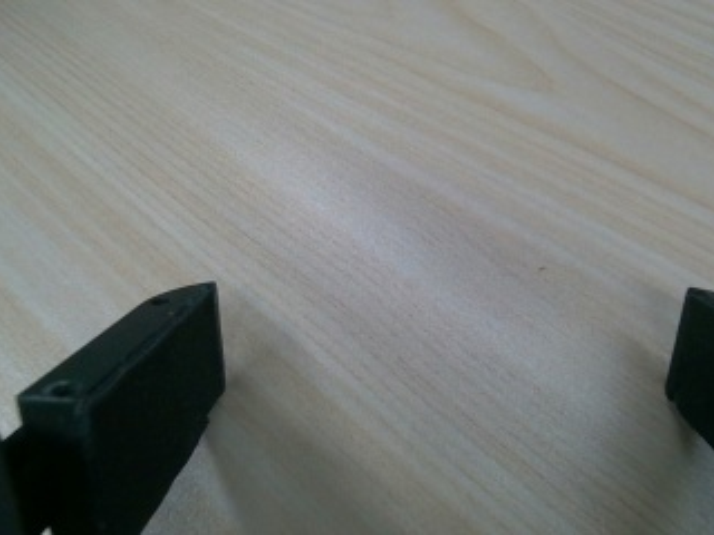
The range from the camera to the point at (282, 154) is 5.1 inches.
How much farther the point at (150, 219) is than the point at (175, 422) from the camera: 2.0 inches.
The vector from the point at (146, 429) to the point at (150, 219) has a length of 2.8 inches.
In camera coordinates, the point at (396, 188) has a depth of 4.8 inches.
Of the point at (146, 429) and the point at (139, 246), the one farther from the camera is the point at (139, 246).
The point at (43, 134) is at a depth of 5.5 inches.
